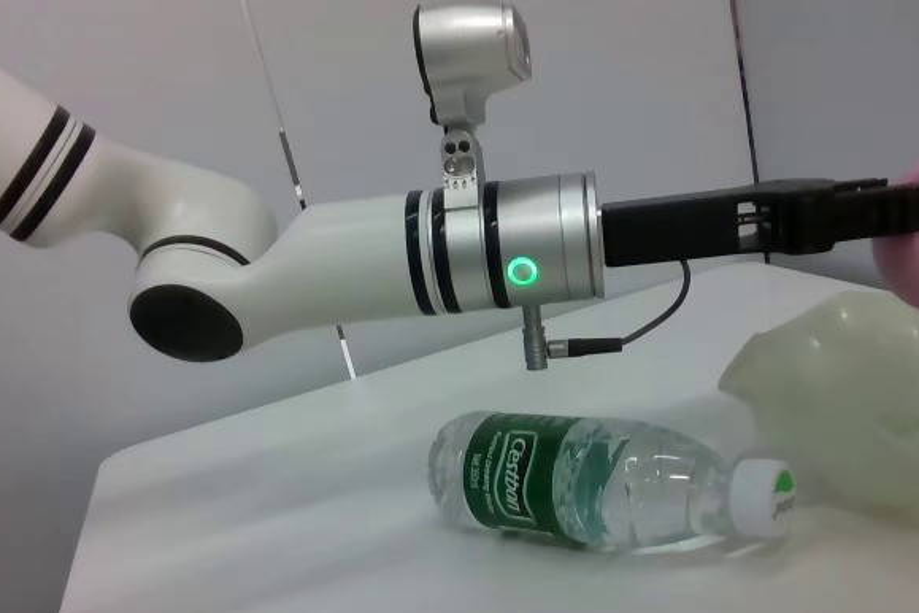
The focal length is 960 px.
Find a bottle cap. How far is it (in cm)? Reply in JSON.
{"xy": [761, 493], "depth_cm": 39.7}
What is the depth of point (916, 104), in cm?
66.5
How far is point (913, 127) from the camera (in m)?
0.68
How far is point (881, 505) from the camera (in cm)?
42.1
